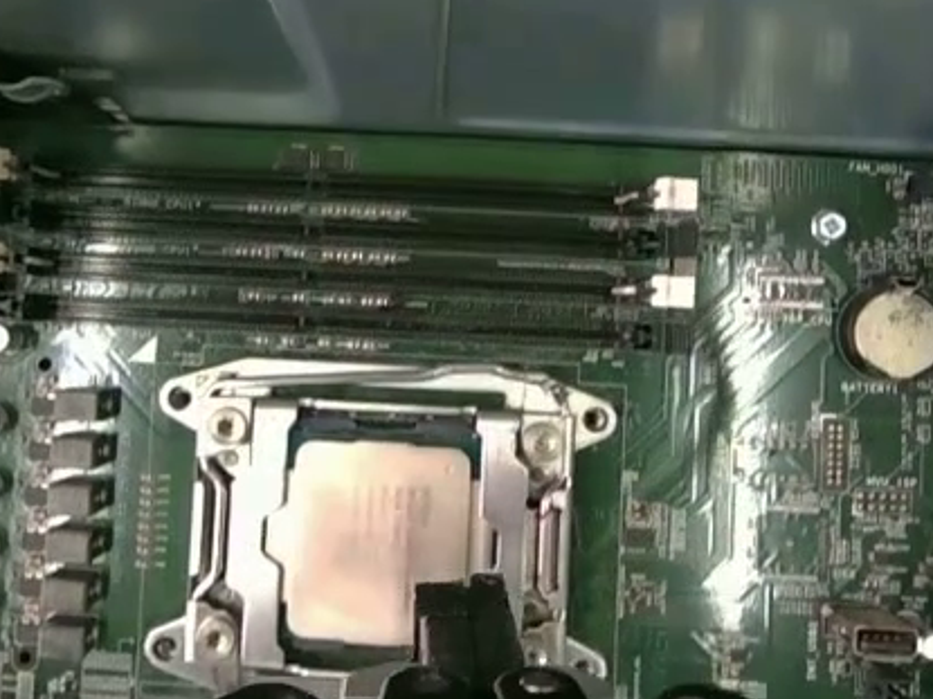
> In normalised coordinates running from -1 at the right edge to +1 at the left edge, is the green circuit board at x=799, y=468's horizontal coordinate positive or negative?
negative
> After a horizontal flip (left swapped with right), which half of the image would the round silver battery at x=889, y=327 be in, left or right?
left
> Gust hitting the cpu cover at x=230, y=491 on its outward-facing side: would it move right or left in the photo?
right
